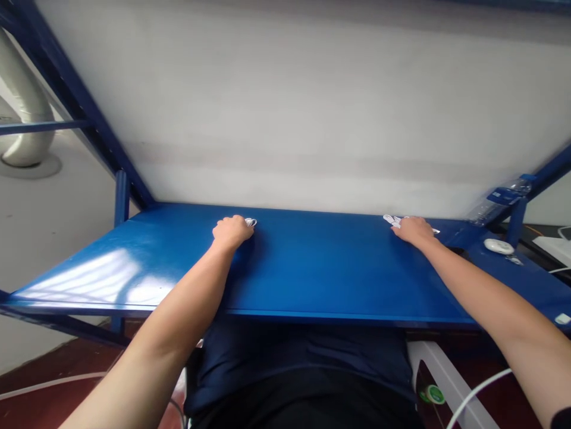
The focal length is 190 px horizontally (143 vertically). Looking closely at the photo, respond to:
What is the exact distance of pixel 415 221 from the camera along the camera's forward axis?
18.06 inches

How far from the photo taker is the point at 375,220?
58.1 cm

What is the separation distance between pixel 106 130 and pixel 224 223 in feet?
1.368

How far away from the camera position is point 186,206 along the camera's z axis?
68.3cm

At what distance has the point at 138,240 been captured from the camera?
53.1 cm

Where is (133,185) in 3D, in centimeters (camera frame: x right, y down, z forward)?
(-45.0, -11.5, 62.0)

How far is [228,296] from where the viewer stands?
0.415 m

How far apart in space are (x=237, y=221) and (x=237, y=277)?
0.165 metres

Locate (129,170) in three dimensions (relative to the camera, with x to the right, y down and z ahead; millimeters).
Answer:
(-443, -165, 592)

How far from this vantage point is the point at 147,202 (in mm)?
664

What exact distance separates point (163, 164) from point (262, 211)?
31.8 cm

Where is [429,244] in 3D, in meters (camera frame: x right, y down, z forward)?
(0.324, 0.089, 0.400)

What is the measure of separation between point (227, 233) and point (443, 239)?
2.428 feet

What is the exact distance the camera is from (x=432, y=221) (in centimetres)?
61.5

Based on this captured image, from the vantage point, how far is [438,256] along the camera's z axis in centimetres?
36.8

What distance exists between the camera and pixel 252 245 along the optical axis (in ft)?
1.690
